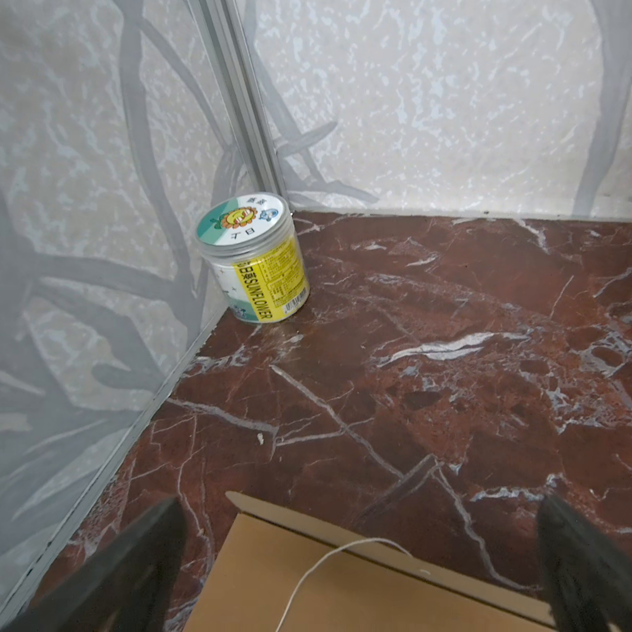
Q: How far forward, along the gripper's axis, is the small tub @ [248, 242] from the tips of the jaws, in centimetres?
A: 21.3 cm
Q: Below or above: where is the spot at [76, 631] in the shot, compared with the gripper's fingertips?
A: below
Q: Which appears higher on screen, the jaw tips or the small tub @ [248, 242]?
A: the small tub @ [248, 242]
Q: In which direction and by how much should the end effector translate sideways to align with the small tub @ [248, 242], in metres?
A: left by 0.086 m
